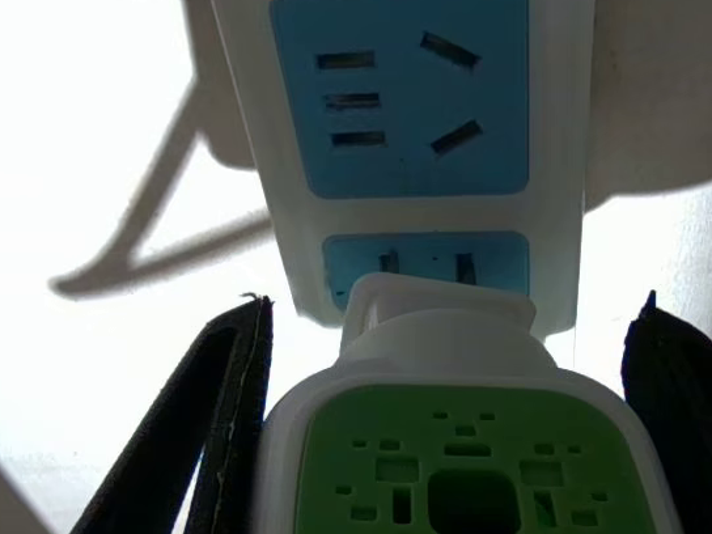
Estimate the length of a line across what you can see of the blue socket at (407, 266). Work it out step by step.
Actual size ≈ 3.4 cm
Endpoints: (325, 274), (527, 256)
Size in pixels = √((527 − 325)² + (274 − 256)²) = 203 px
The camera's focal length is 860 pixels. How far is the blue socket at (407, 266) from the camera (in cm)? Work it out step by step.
Distance = focal length × actual size / size in pixels = 860 × 3.4 / 203 = 14.4 cm
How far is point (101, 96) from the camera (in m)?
0.155
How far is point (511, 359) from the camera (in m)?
0.111
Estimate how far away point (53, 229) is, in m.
0.181
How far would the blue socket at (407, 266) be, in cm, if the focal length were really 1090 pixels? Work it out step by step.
Distance = focal length × actual size / size in pixels = 1090 × 3.4 / 203 = 18.3 cm
